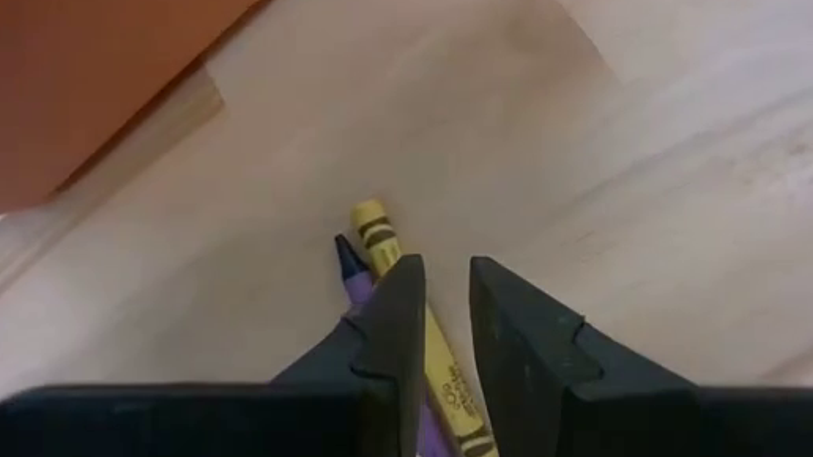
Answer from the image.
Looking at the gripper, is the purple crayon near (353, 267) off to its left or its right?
left

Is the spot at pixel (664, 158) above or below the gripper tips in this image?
above

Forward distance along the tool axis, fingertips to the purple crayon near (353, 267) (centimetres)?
3 centimetres

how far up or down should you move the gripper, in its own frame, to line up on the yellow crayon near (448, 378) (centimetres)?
down 4 centimetres

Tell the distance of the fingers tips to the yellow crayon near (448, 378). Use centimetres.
4 centimetres

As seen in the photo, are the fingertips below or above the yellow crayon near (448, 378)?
above

